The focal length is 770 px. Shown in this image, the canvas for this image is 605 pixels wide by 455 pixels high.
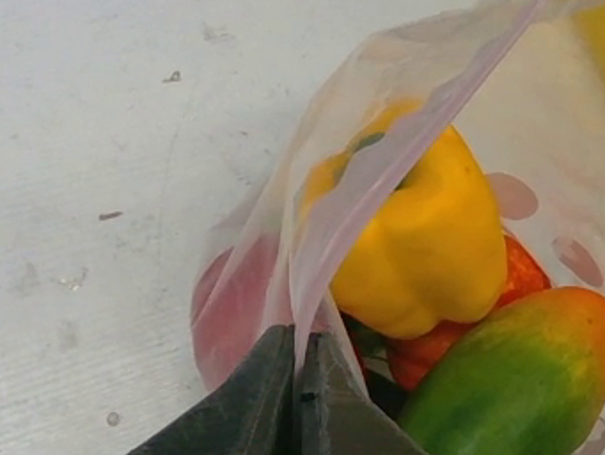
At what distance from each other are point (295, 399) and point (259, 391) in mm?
13

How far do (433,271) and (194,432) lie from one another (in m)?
0.179

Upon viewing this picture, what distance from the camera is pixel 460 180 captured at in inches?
9.95

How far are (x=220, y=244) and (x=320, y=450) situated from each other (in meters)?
0.348

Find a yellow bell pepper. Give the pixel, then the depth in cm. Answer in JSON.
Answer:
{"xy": [428, 233], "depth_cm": 25.0}

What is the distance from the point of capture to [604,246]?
1.523 ft

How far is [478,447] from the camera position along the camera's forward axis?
9.69 inches

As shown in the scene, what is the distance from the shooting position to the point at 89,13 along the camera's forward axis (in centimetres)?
46.3

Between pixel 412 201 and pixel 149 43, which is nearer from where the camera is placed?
pixel 412 201

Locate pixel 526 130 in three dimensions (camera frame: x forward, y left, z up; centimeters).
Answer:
(48.2, -14.2, 6.1)

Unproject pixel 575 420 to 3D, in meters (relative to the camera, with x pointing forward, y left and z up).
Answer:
(0.261, -0.095, -0.067)

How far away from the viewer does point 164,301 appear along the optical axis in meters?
0.416

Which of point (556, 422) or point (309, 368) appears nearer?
point (309, 368)

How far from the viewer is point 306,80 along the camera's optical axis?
0.470 meters

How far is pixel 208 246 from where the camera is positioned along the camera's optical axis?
429 millimetres

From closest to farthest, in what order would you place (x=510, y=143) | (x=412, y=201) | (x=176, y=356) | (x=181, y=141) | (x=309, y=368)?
(x=309, y=368)
(x=412, y=201)
(x=176, y=356)
(x=181, y=141)
(x=510, y=143)

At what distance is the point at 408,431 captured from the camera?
25.7cm

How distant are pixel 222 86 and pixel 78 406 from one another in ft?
0.653
